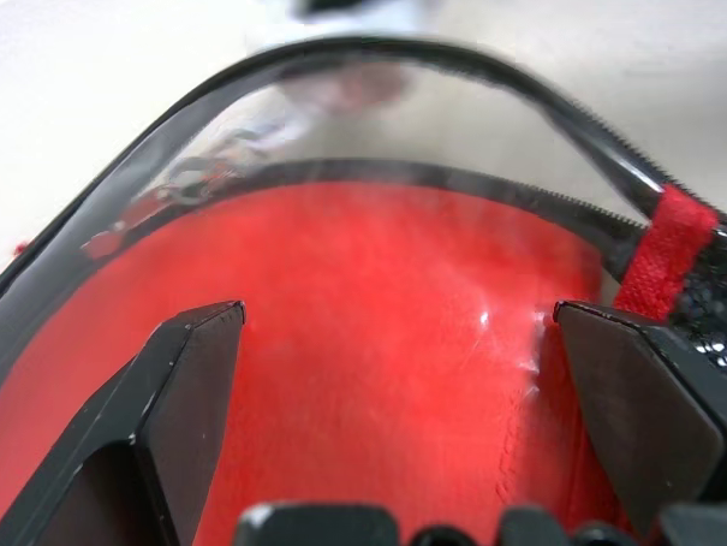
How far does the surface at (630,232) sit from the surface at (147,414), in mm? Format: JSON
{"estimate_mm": 103}
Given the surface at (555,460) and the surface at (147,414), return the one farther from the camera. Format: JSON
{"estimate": "surface at (555,460)"}
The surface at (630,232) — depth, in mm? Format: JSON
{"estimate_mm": 107}
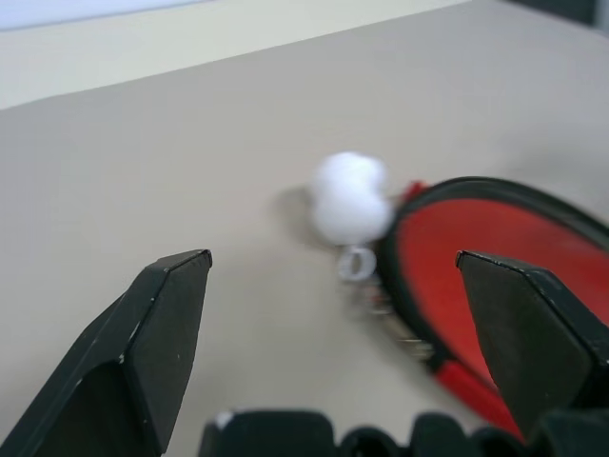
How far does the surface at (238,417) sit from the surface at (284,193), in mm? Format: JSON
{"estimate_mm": 246}
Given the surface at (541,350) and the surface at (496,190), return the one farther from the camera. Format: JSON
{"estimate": "surface at (496,190)"}
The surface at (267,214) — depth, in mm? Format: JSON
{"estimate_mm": 274}
